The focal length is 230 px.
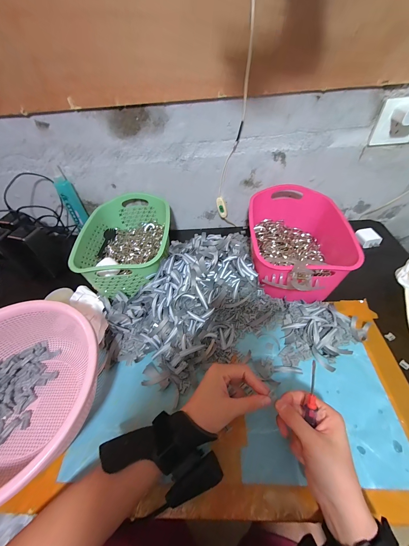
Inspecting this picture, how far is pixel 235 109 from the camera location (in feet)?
1.578

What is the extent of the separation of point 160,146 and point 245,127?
0.195 meters

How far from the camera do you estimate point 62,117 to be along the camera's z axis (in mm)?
480

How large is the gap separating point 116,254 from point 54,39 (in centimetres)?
39.2

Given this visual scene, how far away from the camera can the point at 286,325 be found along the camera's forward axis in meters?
0.455

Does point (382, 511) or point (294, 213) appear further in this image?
point (294, 213)

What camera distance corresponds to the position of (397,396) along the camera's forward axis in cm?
36.3

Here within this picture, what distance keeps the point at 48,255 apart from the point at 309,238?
2.139ft

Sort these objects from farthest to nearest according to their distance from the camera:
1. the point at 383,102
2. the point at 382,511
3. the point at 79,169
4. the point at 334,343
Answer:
1. the point at 79,169
2. the point at 383,102
3. the point at 334,343
4. the point at 382,511

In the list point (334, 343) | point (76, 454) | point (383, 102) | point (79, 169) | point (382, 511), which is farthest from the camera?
point (79, 169)

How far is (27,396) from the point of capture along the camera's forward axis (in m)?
0.392

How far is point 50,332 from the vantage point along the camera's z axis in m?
0.469

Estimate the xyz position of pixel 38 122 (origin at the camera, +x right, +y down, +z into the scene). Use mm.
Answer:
(-349, -316, 488)

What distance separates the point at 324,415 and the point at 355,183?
0.569m

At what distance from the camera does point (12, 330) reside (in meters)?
0.428

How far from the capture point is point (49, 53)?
15.82 inches

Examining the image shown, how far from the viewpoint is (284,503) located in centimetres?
29.4

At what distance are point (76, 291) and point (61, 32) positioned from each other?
46.7cm

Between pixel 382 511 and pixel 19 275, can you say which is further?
pixel 19 275

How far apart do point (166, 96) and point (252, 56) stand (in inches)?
6.77

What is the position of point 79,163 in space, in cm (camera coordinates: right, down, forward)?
(-30.5, -26.6, 56.6)

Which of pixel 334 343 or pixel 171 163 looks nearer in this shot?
pixel 334 343

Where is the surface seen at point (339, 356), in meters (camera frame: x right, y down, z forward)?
(0.237, 0.147, 0.407)
